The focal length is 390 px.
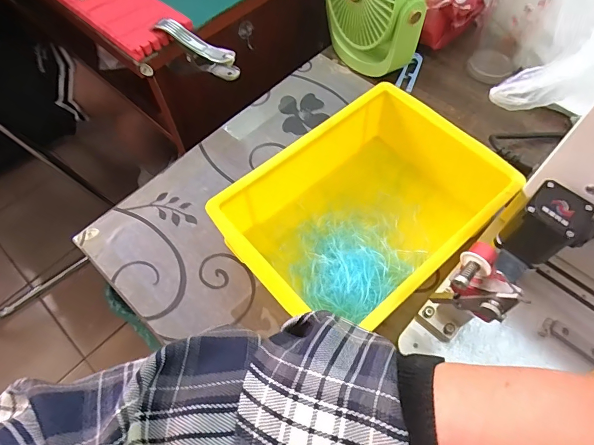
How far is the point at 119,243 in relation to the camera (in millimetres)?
424

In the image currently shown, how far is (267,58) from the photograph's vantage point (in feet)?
1.979

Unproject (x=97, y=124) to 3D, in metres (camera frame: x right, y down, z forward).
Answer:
(-0.434, -0.213, 0.852)

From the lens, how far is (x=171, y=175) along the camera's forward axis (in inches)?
18.22

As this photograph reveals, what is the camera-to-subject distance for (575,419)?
0.138m

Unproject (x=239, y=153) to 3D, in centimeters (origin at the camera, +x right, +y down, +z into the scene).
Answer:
(-7.0, -8.3, 47.2)

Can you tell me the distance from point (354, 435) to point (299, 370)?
1.35 inches

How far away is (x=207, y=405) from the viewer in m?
0.172

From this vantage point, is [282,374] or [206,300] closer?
[282,374]

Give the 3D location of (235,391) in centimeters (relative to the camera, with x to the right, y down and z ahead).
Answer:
(-2.8, 7.7, 17.8)

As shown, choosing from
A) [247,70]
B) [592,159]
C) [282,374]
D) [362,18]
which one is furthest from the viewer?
[247,70]

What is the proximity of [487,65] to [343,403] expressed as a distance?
0.518 m

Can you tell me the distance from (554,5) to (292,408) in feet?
1.699

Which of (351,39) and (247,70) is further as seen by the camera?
(247,70)

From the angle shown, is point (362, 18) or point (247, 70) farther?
point (247, 70)

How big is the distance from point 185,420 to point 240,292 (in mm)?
220

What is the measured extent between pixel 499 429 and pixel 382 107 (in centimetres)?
35.1

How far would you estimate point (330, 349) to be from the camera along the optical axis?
0.597 ft

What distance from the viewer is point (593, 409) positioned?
139 millimetres

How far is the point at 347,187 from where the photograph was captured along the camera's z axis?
44.1 cm

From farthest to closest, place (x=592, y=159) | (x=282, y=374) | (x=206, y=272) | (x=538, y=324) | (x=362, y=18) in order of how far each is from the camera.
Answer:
(x=362, y=18) > (x=206, y=272) > (x=538, y=324) > (x=592, y=159) > (x=282, y=374)

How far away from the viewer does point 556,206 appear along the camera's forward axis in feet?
0.985

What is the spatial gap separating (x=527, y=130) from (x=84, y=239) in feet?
1.745
